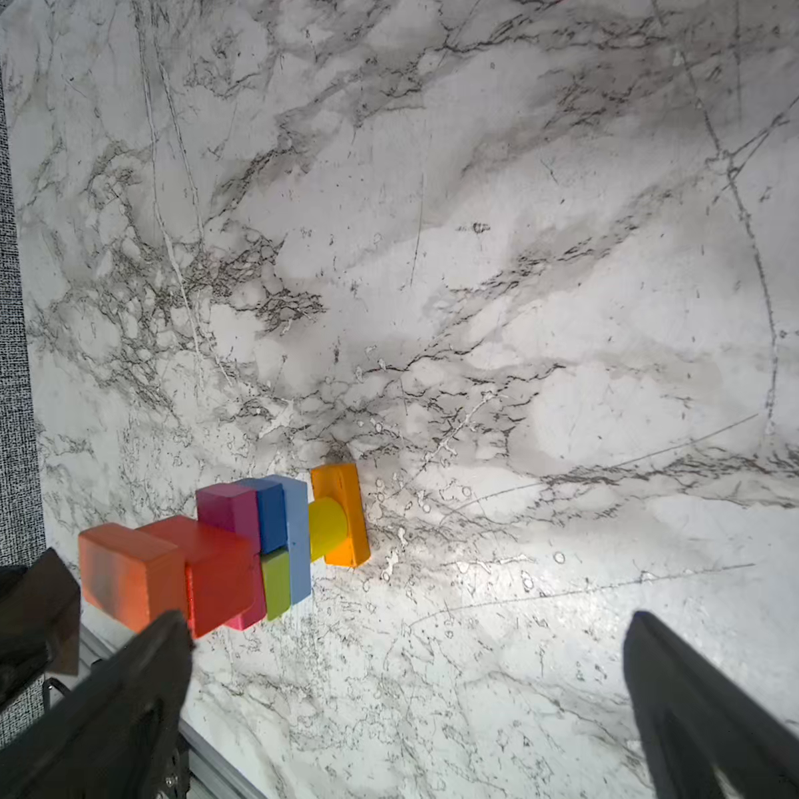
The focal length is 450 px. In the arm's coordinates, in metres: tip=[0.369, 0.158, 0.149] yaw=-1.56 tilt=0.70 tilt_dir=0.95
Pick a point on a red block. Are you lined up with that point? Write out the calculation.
Red block: pixel (221, 558)
Spot straight below the gripper: (569, 478)
Offset right in the image ≈ -0.115 m
Offset up in the image ≈ -0.026 m
Image right, in the arm's axes = (cos(yaw), sin(yaw)) = (cos(-1.56), sin(-1.56)) = (0.011, -1.000)
Image up, in the arm's axes = (-sin(yaw), cos(yaw)) = (1.000, 0.011)
Move = offset right * image right + offset up * image up = -0.115 * (0.011, -1.000) + (-0.026) * (1.000, 0.011) = (-0.027, 0.115) m
New position = tip + move = (0.369, 0.158) + (-0.027, 0.115) = (0.342, 0.273) m
Distance to move = sqrt((-0.027)^2 + 0.115^2) = 0.118 m
Lined up (within 0.02 m)? 0.118 >= 0.02, so no
